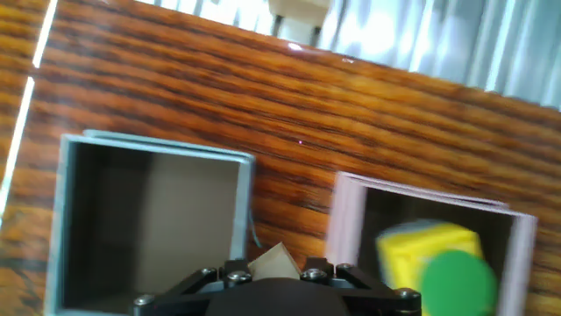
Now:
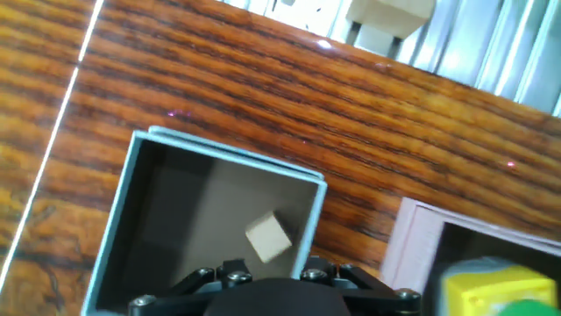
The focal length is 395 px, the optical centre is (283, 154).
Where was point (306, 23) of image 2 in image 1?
[234, 19]
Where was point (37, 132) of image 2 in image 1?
out of view
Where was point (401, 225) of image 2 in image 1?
[339, 197]
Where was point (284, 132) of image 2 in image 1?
[224, 122]
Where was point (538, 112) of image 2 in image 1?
[452, 84]
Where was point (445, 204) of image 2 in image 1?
[377, 173]
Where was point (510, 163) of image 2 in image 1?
[432, 132]
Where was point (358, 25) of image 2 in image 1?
[280, 17]
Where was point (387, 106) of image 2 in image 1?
[315, 90]
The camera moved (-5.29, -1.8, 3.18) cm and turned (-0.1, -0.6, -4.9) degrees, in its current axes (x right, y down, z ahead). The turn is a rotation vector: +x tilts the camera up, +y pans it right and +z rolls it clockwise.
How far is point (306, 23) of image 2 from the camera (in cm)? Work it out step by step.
Match in image 1: (234, 19)
Lens distortion: small
Corrected for the turn = (234, 19) rotated by (0.1, 0.6, 4.9) degrees = (250, 15)
Shift in x = 250 − 306 = -56 px
Pixels from centre = 250 − 283 = -33 px
Depth = (focal length × move right − pixels from centre × move ahead) / shift = (395 × (-5.29) − (-33) × 3.18) / (-56) = (-2089.55 − (-104.94)) / (-56) = -1984.61 / (-56) = 35.4 cm
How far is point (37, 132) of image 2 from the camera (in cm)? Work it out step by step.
Match in image 1: out of view, so can't triangulate
Estimated depth ≈ 36.0 cm
